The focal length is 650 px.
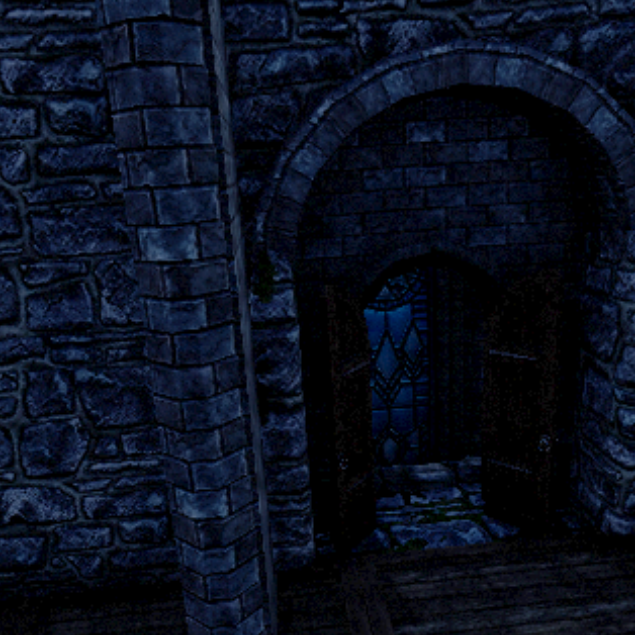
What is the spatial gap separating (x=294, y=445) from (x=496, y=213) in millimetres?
2806

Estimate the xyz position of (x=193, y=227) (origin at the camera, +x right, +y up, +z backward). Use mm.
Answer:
(-635, 440, -3400)

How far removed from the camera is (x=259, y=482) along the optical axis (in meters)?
4.32

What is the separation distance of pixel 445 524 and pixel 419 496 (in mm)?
664

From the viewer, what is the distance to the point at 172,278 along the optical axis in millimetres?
3427

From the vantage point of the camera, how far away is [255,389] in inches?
196

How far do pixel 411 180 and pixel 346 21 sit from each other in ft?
4.82

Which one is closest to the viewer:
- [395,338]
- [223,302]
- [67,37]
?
[223,302]

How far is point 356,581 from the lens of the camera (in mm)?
5606

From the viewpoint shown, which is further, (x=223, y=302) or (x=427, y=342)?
(x=427, y=342)

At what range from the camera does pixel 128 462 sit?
5520 millimetres

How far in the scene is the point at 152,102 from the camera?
128 inches

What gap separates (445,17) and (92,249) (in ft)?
10.5

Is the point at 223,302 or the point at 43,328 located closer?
the point at 223,302

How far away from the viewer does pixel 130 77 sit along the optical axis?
10.6 feet

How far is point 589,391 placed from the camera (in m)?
6.17

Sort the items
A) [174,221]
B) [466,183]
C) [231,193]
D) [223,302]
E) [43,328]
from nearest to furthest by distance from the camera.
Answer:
[174,221] → [223,302] → [231,193] → [43,328] → [466,183]

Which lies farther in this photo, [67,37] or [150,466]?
[150,466]

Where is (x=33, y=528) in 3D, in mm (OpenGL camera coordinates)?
(-2489, -1882, -5583)

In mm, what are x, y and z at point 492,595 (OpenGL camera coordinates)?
(1509, -2413, -5330)

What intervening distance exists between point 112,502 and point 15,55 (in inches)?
141

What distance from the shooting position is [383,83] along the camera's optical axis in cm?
498

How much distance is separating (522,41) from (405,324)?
4146mm
